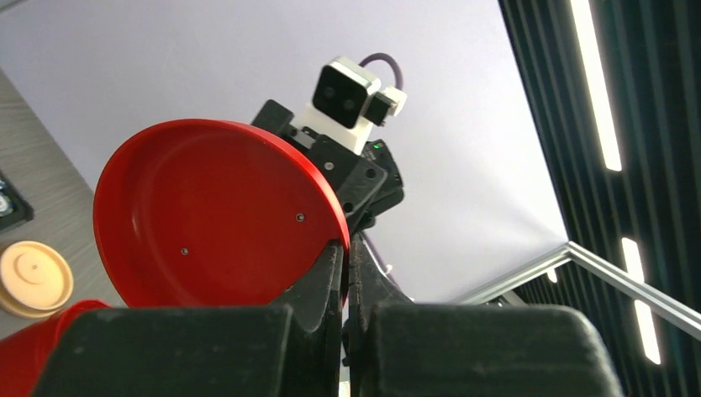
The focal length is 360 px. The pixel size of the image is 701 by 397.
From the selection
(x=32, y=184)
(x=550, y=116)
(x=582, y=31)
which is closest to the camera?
(x=32, y=184)

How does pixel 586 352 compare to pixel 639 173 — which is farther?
pixel 639 173

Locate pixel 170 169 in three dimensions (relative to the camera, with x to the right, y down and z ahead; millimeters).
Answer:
(-79, -13, 159)

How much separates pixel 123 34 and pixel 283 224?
718 mm

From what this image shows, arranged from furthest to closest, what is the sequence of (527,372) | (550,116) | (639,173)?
(550,116) > (639,173) > (527,372)

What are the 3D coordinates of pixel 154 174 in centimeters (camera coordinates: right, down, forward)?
(-8.7, -1.1, 15.9)

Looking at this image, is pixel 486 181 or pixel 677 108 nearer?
pixel 486 181

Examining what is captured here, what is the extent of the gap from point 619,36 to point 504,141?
1.937 meters

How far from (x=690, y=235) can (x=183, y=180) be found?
10.479 ft

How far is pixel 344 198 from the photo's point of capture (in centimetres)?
24.7

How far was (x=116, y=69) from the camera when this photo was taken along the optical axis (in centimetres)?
68.6

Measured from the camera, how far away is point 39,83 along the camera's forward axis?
0.672 metres

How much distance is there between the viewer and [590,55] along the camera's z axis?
2.354m

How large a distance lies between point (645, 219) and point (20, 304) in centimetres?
342.3

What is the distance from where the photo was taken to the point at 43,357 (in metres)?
0.326

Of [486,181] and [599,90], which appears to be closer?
[486,181]

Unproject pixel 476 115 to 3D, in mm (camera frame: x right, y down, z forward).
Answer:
(283, -185, 813)

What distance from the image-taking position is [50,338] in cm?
33.0

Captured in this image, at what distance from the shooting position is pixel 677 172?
2205 mm

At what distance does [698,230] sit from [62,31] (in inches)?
127.63

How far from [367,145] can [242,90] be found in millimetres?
470

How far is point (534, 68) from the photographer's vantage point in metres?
3.004

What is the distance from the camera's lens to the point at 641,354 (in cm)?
348.1
